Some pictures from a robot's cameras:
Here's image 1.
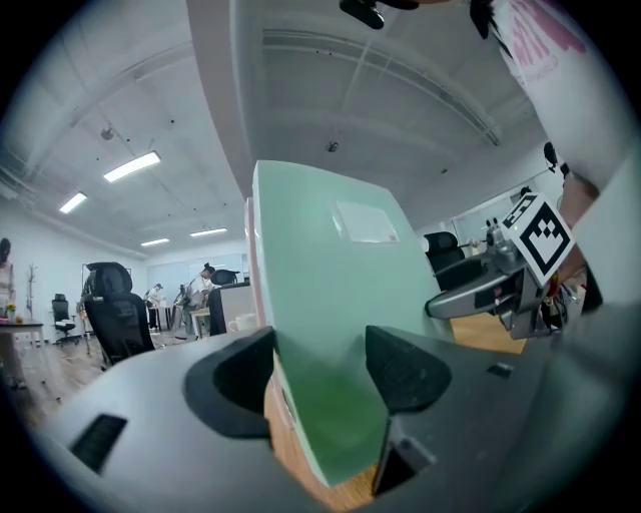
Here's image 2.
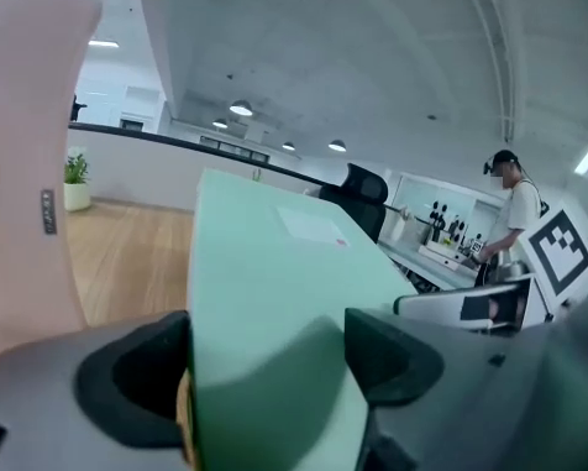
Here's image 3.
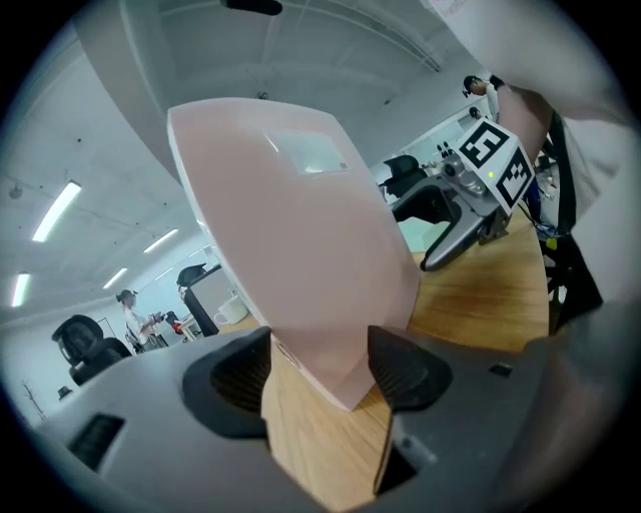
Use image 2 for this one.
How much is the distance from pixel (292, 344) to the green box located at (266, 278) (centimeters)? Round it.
~4 cm
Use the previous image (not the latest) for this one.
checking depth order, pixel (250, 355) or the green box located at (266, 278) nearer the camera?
Pixel (250, 355), it seems.
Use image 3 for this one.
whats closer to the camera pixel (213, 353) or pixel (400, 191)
Pixel (213, 353), I think.
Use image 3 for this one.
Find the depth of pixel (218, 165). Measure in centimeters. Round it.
Roughly 7 cm from the viewpoint.
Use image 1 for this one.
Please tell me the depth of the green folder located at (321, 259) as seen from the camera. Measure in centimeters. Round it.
Somewhere near 11 cm.
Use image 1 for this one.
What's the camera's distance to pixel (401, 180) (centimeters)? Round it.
413 cm, roughly.
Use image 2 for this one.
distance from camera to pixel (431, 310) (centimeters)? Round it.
I'd say 12 cm.
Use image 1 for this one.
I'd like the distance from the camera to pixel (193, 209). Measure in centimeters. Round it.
Pixel (193, 209) sits about 359 cm away.
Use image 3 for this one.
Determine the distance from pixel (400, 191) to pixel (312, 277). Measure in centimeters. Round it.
About 113 cm apart.
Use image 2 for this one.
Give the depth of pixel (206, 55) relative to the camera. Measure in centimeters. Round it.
Roughly 270 cm from the viewpoint.
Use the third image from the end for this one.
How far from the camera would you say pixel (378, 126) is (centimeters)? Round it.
Roughly 233 cm.
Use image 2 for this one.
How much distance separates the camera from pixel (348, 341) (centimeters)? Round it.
The camera is 9 cm from pixel (348, 341).
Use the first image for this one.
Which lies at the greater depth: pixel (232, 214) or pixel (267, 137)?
Pixel (232, 214) is more distant.
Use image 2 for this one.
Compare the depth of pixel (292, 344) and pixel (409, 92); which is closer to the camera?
Looks like pixel (292, 344).
